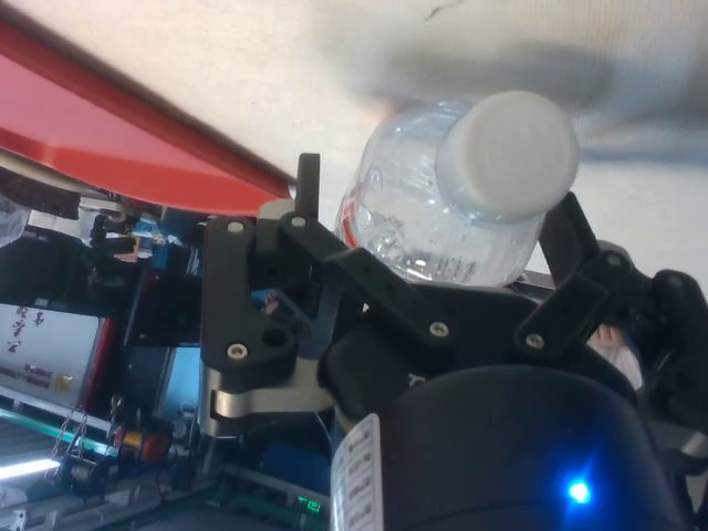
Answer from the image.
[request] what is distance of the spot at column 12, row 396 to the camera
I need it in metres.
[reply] 4.605 m
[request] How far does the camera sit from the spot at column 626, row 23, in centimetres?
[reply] 15.0 cm
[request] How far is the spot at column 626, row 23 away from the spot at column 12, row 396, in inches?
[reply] 201.9 in
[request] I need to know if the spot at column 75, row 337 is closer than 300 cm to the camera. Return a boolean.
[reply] False
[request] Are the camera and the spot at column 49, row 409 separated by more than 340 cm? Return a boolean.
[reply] True
